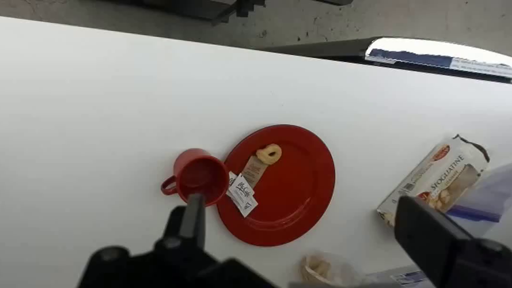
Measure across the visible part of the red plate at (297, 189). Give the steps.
Real span ≈ 25.9 cm
Edge pixels: (266, 246), (288, 124)
Span in the image = √((288 − 266)² + (246 − 124)²) = 124 px
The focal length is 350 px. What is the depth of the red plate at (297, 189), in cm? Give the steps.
Depth = focal length × real span ÷ span in the image = 350 × 25.9 ÷ 124 = 73.1 cm
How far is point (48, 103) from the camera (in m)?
0.556
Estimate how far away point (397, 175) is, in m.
0.791
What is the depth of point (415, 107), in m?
0.753
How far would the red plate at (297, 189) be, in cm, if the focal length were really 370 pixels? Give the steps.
Depth = focal length × real span ÷ span in the image = 370 × 25.9 ÷ 124 = 77.3 cm
